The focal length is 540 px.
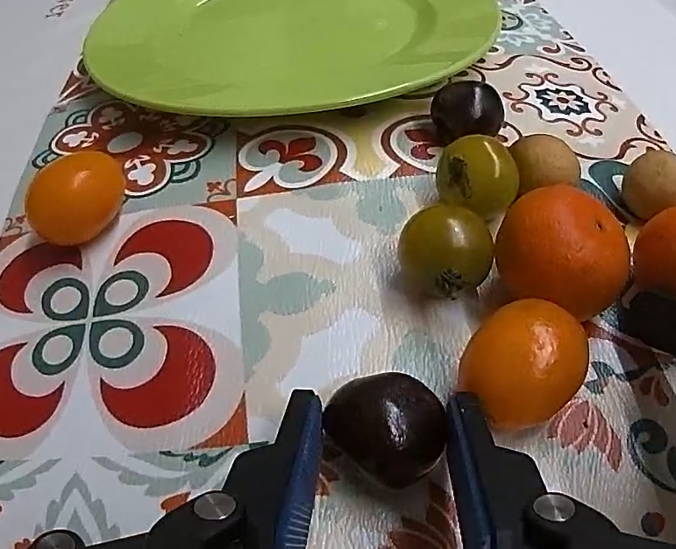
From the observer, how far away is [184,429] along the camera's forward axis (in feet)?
0.454

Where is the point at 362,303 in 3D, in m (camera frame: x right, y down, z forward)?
(0.007, 0.009, 0.163)

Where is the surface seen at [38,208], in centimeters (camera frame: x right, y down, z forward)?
(-10.2, -2.2, 16.2)

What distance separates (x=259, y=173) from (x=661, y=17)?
0.333 metres

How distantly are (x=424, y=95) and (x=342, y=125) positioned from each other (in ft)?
0.147

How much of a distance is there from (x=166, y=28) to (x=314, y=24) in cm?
8.4

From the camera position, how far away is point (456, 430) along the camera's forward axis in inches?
4.22

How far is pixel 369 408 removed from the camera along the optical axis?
0.118 metres

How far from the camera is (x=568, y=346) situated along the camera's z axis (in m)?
0.124

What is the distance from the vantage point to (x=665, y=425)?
13.2 cm

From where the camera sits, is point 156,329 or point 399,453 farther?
point 156,329

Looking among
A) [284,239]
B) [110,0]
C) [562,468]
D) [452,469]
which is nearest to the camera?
[452,469]

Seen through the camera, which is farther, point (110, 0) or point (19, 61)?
point (110, 0)

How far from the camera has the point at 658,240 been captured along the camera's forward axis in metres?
0.144

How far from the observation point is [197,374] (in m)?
0.149

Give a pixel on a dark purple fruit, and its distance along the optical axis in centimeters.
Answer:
[387,427], 11.4 centimeters

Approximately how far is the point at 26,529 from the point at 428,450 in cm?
11.1

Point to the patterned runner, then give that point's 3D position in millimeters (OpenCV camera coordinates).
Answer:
[100,323], at (-76, 16, 161)

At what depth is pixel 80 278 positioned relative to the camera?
6.80 inches
